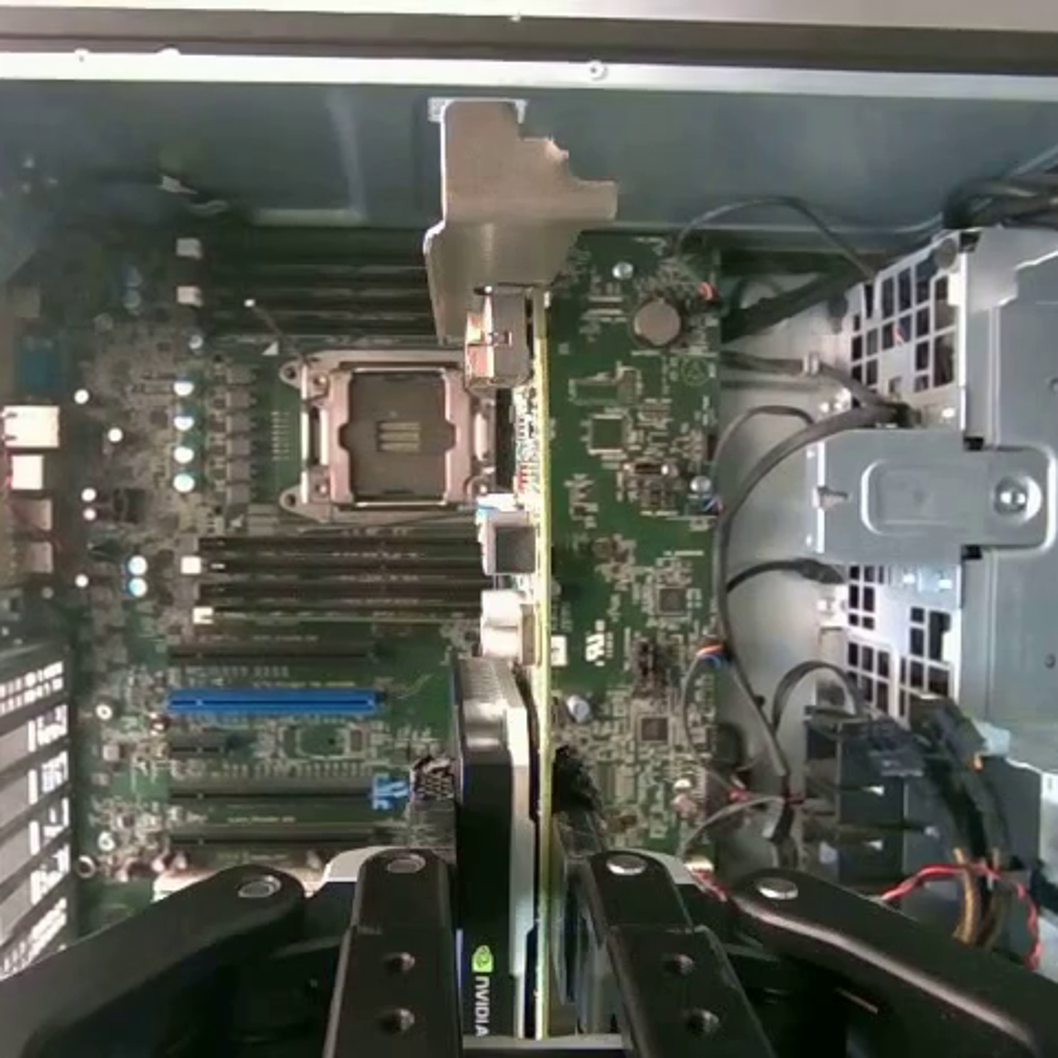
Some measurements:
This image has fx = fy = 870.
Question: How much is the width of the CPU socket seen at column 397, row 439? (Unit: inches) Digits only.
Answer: 3.2

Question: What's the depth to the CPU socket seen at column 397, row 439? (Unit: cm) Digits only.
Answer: 38.0

